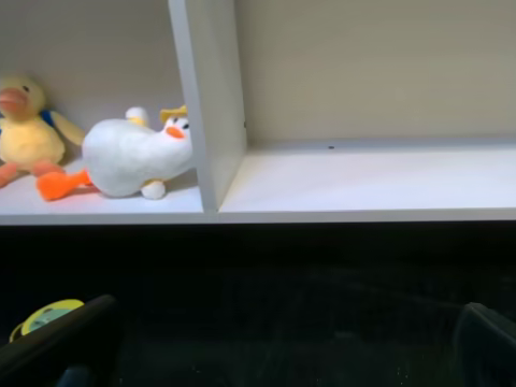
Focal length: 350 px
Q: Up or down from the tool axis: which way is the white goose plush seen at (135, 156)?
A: To aim directly at the white goose plush seen at (135, 156), the end effector must shift, in its own frame, down.
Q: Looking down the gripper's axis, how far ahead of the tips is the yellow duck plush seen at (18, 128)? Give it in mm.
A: The yellow duck plush seen at (18, 128): 307 mm.
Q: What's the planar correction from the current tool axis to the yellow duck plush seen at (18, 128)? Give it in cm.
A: In the tool frame, pointing the fingers straight at the yellow duck plush seen at (18, 128) calls for a shift of 31.4 cm to the left and 4.6 cm down.
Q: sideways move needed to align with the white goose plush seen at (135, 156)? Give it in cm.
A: Probably 14.4 cm to the left.
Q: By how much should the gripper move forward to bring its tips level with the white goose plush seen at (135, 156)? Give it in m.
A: 0.224 m.
